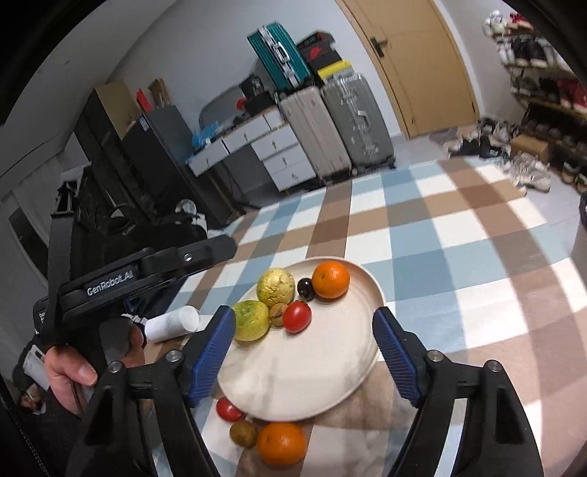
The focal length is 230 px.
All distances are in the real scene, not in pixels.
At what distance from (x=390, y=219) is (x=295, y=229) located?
0.19 meters

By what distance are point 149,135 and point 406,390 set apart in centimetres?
243.0

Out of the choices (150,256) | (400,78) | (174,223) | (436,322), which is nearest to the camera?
(150,256)

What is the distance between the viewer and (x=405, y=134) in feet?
6.03

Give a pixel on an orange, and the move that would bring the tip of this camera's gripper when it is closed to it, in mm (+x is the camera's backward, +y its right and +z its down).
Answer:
[330,279], offset (-114, 28, -9)

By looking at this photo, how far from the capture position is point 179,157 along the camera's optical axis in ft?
5.88

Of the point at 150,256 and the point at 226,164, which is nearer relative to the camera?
the point at 150,256

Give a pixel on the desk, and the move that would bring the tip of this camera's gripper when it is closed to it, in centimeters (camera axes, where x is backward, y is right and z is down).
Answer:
[459,235], offset (-11.1, 20.0, -6.0)

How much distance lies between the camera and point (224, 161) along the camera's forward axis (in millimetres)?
2103

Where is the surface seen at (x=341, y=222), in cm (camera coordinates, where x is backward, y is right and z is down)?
(-39.0, 6.6, -5.5)

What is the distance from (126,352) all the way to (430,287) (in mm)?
269

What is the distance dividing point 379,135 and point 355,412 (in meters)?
1.77

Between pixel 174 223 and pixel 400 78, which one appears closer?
pixel 174 223

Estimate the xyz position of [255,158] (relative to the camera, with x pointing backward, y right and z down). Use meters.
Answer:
(-2.072, -0.484, -0.951)

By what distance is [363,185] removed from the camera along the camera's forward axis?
0.46m

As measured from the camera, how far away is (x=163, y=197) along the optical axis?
200.3cm

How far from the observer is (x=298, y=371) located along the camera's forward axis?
211 mm

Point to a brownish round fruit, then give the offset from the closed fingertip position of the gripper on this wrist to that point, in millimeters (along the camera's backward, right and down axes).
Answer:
(243, 433), offset (-25, -57, 130)

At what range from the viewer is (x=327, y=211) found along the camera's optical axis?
44.3 cm

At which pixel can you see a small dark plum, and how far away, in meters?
(305, 287), 0.266 meters

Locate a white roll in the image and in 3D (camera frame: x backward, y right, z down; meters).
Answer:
(172, 323), at (-0.321, -0.221, 0.118)

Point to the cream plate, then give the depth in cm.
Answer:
(374, 290), 22.1 cm

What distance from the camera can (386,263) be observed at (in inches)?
10.65
